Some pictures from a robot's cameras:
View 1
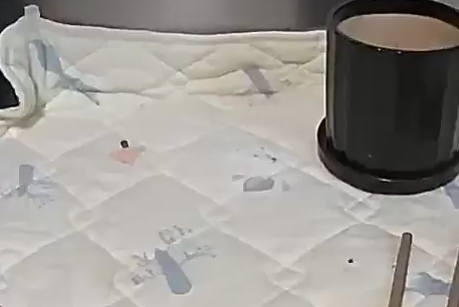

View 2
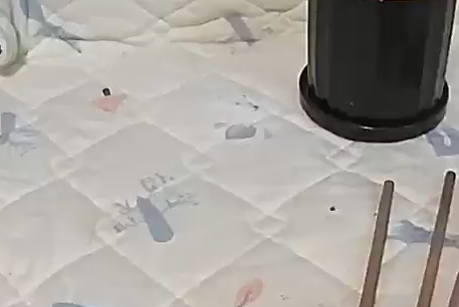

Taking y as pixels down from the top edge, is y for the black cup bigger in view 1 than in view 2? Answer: Yes.
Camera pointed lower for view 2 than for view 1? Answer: Yes.
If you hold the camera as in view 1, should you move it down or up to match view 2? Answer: Down.
